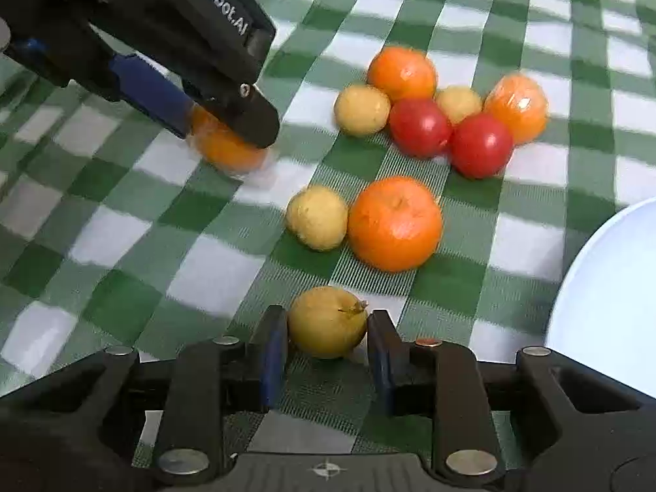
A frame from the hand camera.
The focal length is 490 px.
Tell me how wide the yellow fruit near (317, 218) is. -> 1.1 in wide.
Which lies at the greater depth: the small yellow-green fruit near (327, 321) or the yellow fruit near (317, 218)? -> That would be the yellow fruit.
